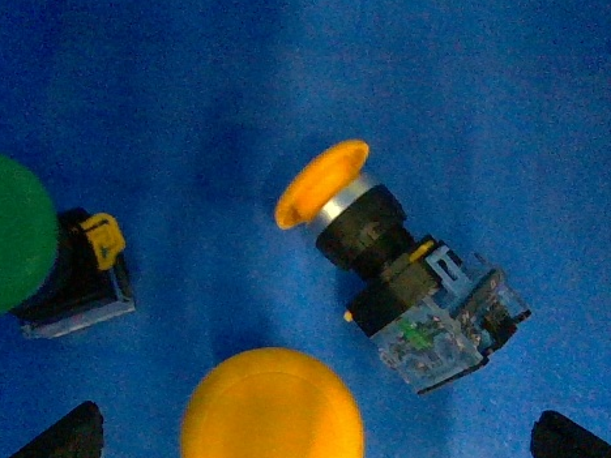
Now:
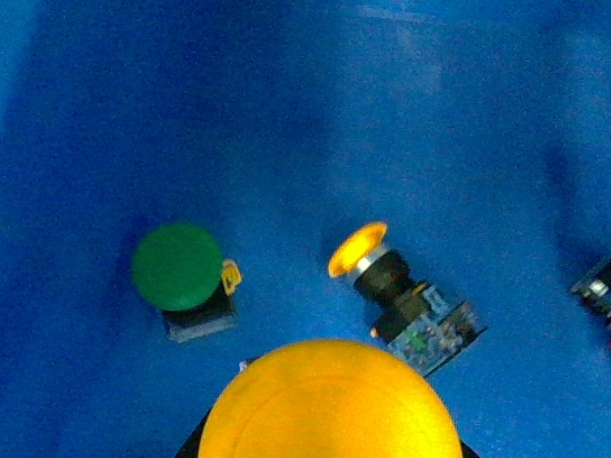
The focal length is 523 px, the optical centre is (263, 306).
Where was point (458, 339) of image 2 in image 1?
[485, 337]
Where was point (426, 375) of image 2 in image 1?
[426, 388]
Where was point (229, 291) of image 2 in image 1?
[105, 264]
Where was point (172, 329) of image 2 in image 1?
[28, 325]
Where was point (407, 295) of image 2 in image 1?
[403, 262]
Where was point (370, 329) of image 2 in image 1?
[343, 311]
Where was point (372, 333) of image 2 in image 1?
[346, 317]
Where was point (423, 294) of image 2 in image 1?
[429, 259]
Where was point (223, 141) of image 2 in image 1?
[122, 21]
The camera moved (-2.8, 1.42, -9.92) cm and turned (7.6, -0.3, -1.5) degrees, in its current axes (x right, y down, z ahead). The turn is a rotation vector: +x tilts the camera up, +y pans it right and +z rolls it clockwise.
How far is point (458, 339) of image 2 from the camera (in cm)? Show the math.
Same point in image 1: (485, 337)
Lens distortion: small
Without the rotation = (485, 337) rotated by (-7.6, 0.3, 1.5) degrees = (490, 414)
Parallax in y = 414 - 339 = 75 px
Pixels from centre = 414 - 306 = 108 px
Depth = (focal length * move down - pixels from centre * move ahead) / parallax = (523 * 1.42 - 108 * (-9.92)) / 75 = (742.66 - (-1071.36)) / 75 = 1814.02 / 75 = 24.2 cm
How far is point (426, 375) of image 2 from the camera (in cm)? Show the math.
Same point in image 1: (426, 388)
Lens distortion: small
Without the rotation = (426, 388) rotated by (-7.6, 0.3, 1.5) degrees = (431, 466)
Parallax in y = 466 - 375 = 91 px
Pixels from centre = 466 - 306 = 160 px
Depth = (focal length * move down - pixels from centre * move ahead) / parallax = (523 * 1.42 - 160 * (-9.92)) / 91 = (742.66 - (-1587.2)) / 91 = 2329.86 / 91 = 25.6 cm
